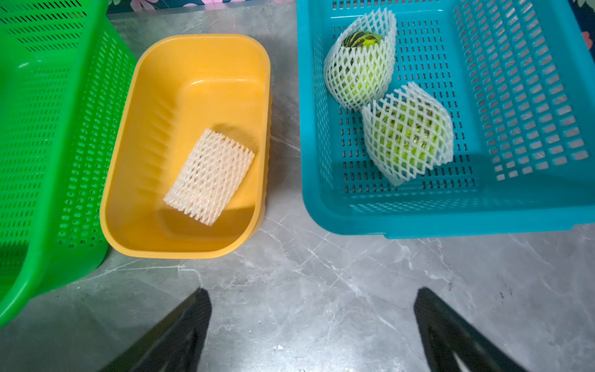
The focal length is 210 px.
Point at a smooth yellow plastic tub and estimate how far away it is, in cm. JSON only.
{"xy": [201, 80], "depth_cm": 31.0}
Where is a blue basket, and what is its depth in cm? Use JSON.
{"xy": [499, 57], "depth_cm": 25.4}
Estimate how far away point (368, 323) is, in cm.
23.5
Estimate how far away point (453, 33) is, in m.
0.31
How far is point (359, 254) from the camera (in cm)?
25.3
